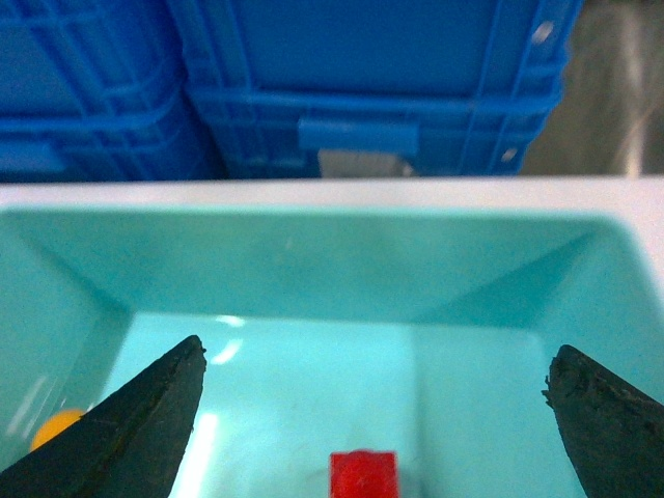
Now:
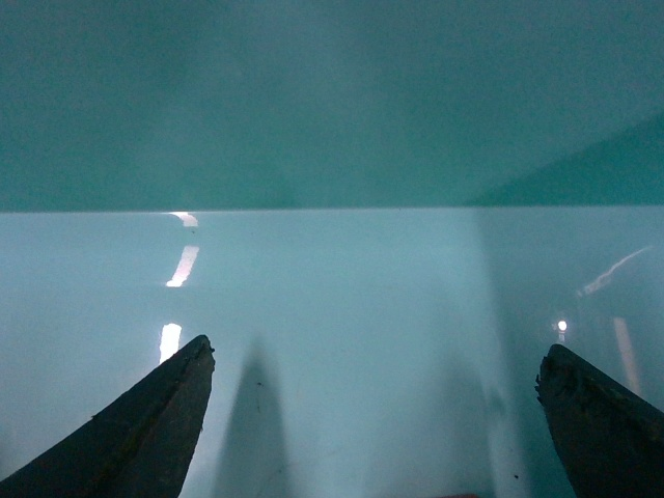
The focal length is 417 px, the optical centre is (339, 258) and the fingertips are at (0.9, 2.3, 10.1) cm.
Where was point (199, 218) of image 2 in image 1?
[242, 322]
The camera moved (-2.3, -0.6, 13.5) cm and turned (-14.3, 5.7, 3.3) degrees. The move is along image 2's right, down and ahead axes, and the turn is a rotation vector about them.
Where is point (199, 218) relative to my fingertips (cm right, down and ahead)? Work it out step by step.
Same point in image 1: (242, 322)
Lens distortion: small
Corrected for the turn = (242, 322) rotated by (14.3, -5.7, -3.3) degrees = (199, 224)
Shift in y = 224 - 218 = 6 px, too small to triangulate
Depth: about 13.9 cm
Right of the camera = (x - centre x) * depth / focal length = (199 - 339) * 13.9 / 417 = -4.7 cm
Down from the camera = (y - centre y) * depth / focal length = (218 - 258) * 13.9 / 417 = -1.3 cm
Offset = (right, down, depth) - fingertips = (-4.7, -1.3, 13.9) - (0.9, 2.3, 10.1) = (-5.6, -3.6, 3.8) cm
Between the fingers? no
